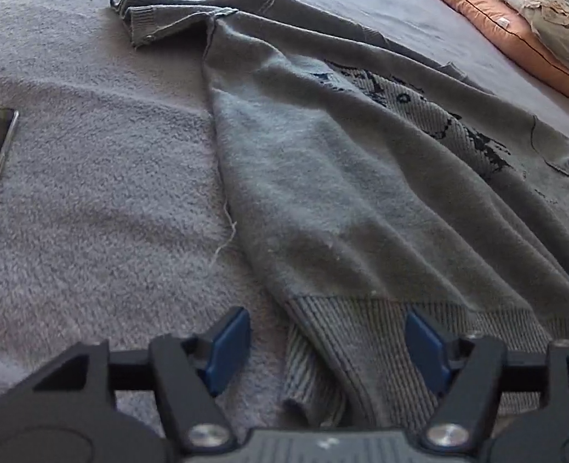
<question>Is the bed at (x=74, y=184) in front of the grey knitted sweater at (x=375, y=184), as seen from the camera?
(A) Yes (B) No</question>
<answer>A</answer>
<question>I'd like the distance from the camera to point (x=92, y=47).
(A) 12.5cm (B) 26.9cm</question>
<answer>B</answer>
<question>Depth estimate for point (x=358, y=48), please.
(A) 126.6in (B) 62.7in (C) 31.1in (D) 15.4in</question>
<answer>D</answer>
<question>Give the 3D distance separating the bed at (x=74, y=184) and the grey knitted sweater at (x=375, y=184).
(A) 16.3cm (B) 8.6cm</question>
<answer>A</answer>
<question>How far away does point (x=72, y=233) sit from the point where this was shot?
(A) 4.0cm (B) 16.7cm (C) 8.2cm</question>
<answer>B</answer>
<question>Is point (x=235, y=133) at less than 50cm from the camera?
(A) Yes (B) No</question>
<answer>A</answer>
